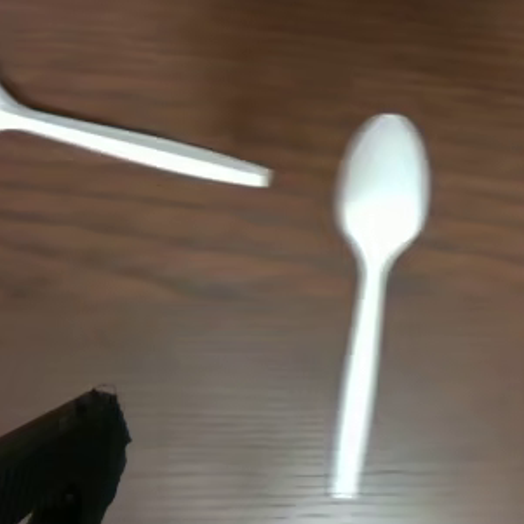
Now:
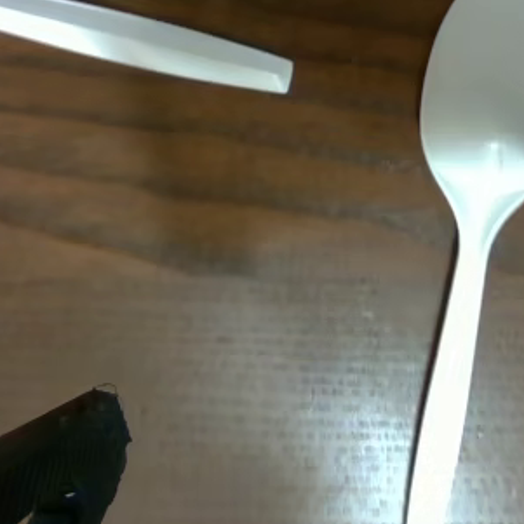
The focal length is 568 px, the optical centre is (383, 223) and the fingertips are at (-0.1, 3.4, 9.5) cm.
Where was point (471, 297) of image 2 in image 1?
[373, 311]
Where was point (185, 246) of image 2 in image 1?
[197, 279]
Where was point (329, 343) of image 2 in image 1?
[284, 342]
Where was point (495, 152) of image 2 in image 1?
[383, 220]
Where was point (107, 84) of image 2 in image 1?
[160, 181]
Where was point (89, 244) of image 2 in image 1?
[139, 278]
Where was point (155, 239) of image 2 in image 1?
[179, 275]
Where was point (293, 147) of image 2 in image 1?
[267, 218]
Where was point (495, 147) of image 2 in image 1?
[383, 217]
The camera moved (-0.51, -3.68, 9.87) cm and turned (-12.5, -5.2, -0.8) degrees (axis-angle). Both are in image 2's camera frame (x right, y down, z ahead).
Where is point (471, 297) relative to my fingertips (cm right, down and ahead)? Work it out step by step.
Match in image 1: (373, 311)
Lens distortion: small
Without the rotation = (373, 311) rotated by (12.5, 5.2, 0.8) degrees = (424, 187)
Shift in y = 187 − 297 = -110 px
Pixels from centre = 187 − 223 = -36 px
Depth = (focal length × move down − pixels from centre × move ahead) ÷ shift = (568 × (-3.68) − (-36) × 9.87) ÷ (-110) = (-2090.24 − (-355.32)) ÷ (-110) = -1734.92 ÷ (-110) = 15.8 cm
Right of the camera = (x − centre x) × depth ÷ focal length = (471 − 383) × 15.8 ÷ 568 = 2.4 cm
Down from the camera = (y − centre y) × depth ÷ focal length = (297 − 223) × 15.8 ÷ 568 = 2.1 cm
Offset = (right, down, depth) − fingertips = (2.4, 2.1, 15.8) − (-0.1, 3.4, 9.5) = (2.5, -1.3, 6.3) cm
Would the fingertips close on that exact spot? no
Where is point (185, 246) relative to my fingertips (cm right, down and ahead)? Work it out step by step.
Match in image 1: (197, 279)
Lens distortion: small
Without the rotation = (197, 279) rotated by (12.5, 5.2, 0.8) degrees = (252, 152)
Shift in y = 152 − 246 = -94 px
Pixels from centre = 152 − 223 = -71 px
Depth = (focal length × move down − pixels from centre × move ahead) ÷ shift = (568 × (-3.68) − (-71) × 9.87) ÷ (-94) = (-2090.24 − (-700.77)) ÷ (-94) = -1389.47 ÷ (-94) = 14.8 cm
Right of the camera = (x − centre x) × depth ÷ focal length = (185 − 383) × 14.8 ÷ 568 = -5.2 cm
Down from the camera = (y − centre y) × depth ÷ focal length = (246 − 223) × 14.8 ÷ 568 = 0.6 cm
Offset = (right, down, depth) − fingertips = (-5.2, 0.6, 14.8) − (-0.1, 3.4, 9.5) = (-5.1, -2.8, 5.3) cm
Would the fingertips close on that exact spot? no
